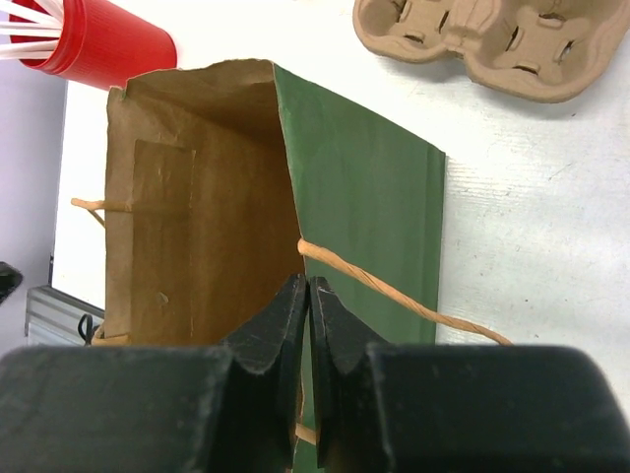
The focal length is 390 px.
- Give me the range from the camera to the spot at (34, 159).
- Close to 66.5 cm.
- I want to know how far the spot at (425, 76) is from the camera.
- That's 38.6 cm.
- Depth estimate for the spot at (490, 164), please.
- I'd say 36.3 cm.
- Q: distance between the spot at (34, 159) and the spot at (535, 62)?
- It comes to 75.3 cm.
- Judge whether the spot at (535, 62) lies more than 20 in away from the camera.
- no
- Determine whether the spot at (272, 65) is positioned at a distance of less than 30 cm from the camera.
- yes
